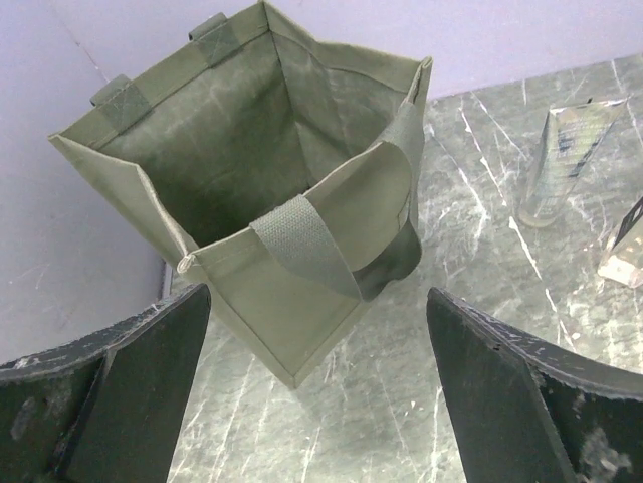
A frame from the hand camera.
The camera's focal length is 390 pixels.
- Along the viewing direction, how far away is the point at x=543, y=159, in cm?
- 43.8 cm
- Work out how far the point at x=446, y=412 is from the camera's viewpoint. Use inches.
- 17.2 in
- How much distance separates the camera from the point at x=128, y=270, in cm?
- 55.1 cm
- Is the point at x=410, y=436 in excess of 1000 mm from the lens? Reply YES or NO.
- NO
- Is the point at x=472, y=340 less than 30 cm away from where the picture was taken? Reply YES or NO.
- YES
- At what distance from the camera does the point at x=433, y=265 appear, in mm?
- 532 mm
